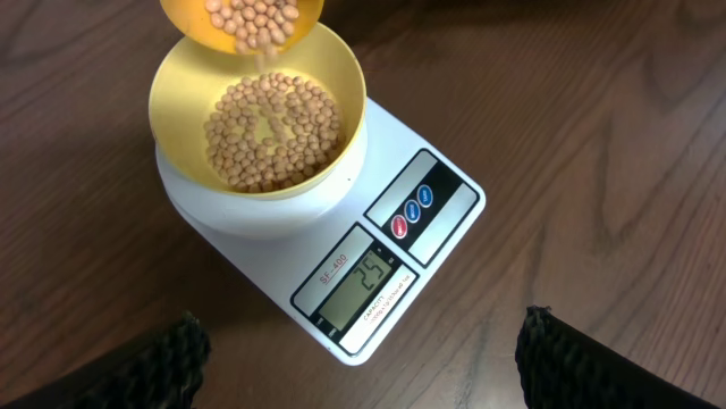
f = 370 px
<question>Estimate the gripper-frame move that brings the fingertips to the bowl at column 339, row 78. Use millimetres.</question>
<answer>Using the gripper's own axes, the move from the fingertips to the bowl at column 339, row 78 is 17 millimeters left, 41 millimeters up and 173 millimeters forward.</answer>
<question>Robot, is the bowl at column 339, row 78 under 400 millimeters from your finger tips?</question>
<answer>Yes.</answer>
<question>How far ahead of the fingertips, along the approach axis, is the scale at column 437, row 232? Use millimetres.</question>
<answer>Still 149 millimeters.</answer>
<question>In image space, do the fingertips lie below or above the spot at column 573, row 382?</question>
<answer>In the image, the fingertips are above the spot at column 573, row 382.</answer>
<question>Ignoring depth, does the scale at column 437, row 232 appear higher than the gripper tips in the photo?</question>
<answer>Yes.</answer>
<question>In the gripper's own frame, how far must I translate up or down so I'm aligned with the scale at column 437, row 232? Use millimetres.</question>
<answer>In the gripper's frame, the vertical correction needed to align with the scale at column 437, row 232 is 56 millimeters down.</answer>
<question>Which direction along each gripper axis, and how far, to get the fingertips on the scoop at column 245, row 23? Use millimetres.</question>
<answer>Should be 54 millimeters left, 73 millimeters up and 113 millimeters forward.</answer>
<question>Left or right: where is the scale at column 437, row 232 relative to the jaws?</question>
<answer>Right.</answer>
